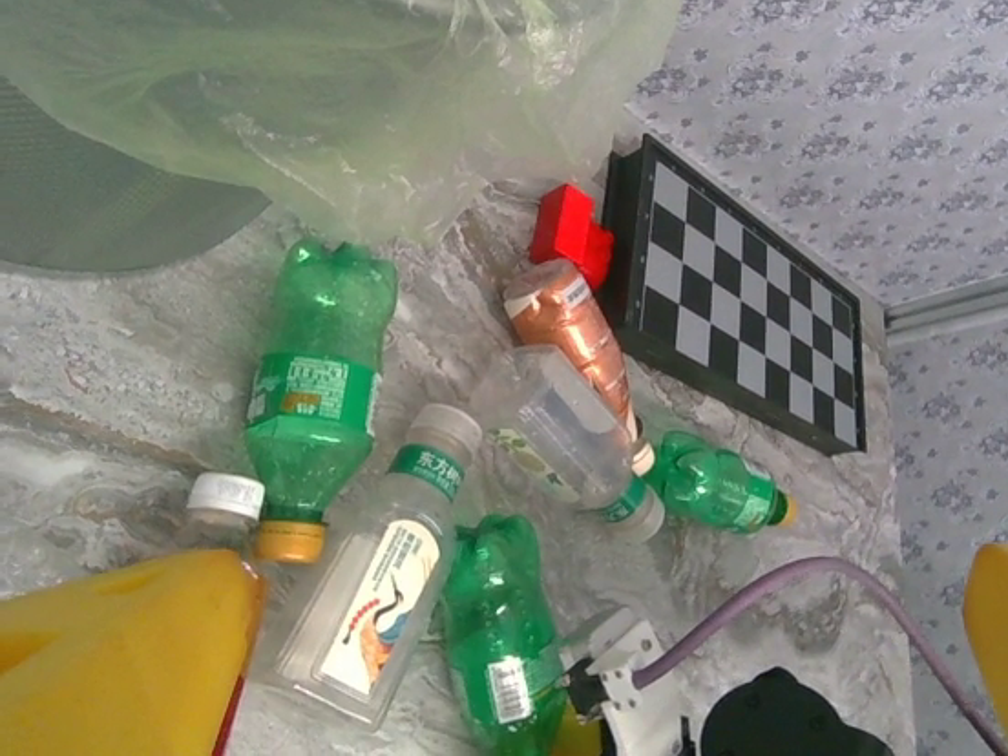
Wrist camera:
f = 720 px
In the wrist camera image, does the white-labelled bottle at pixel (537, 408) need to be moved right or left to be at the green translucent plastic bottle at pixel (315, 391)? left
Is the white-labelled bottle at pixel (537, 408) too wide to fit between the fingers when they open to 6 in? no
